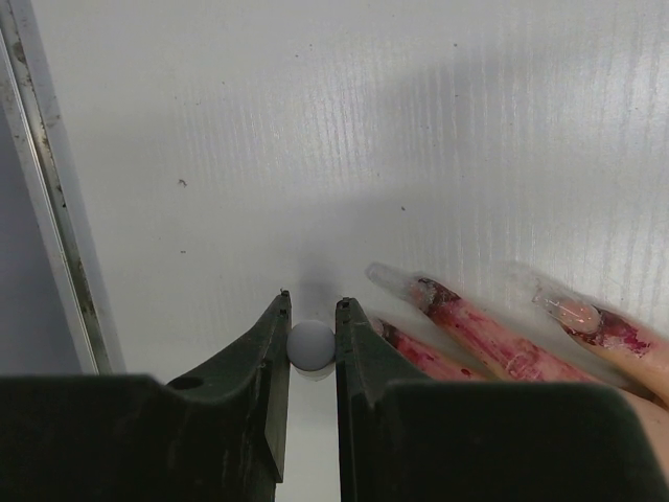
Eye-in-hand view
Which of the two, the metal rail seen at x=42, y=199 or the nails seen at x=389, y=277, is further from the camera?
=> The metal rail
Please identify which of the surface at x=107, y=480 and the small pale round cap seen at x=310, y=344 is nearest the camera.
=> The surface at x=107, y=480
Which one is closer to the lens, the surface at x=615, y=71 or the surface at x=9, y=232, in this image?
=> The surface at x=615, y=71
The surface at x=140, y=222 — depth?
=> Roughly 17.1 centimetres
